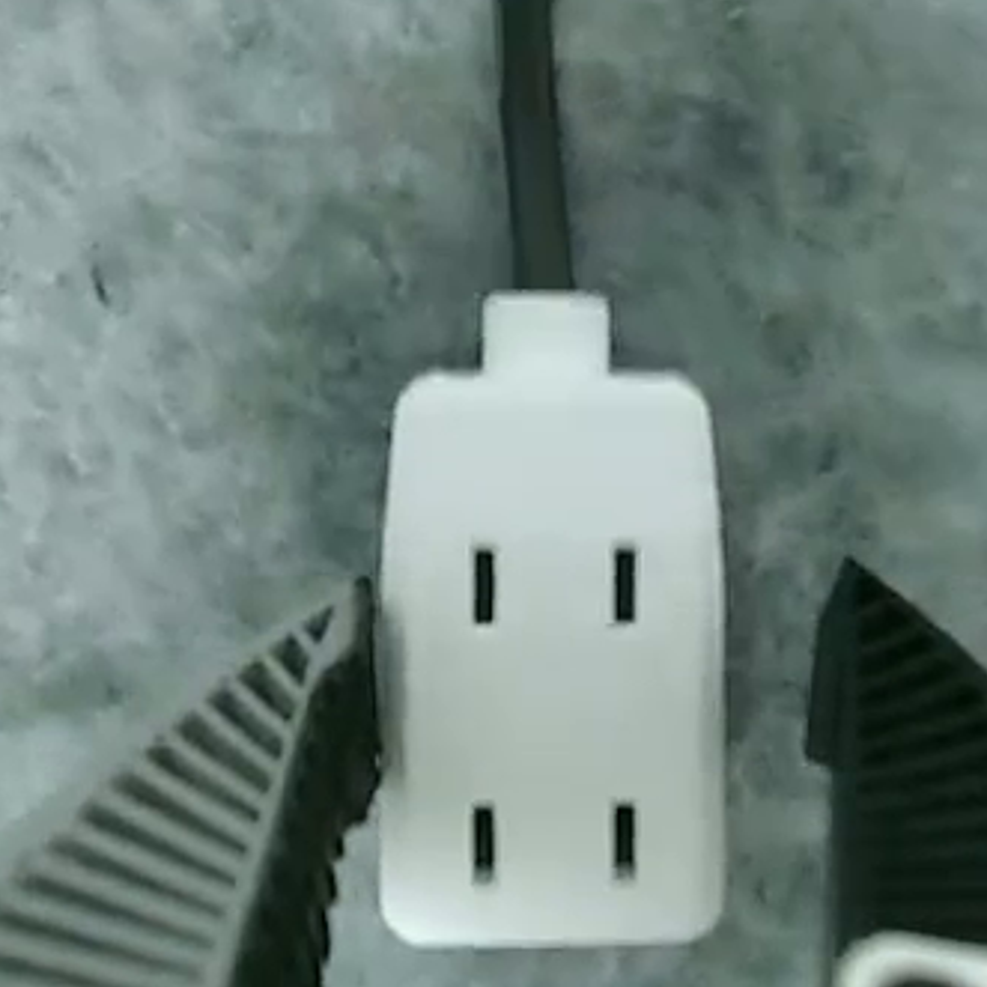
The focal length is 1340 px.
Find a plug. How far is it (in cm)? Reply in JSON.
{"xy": [553, 636], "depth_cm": 11.4}
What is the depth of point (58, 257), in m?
0.129
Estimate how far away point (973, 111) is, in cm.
13.0
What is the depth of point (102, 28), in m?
0.127
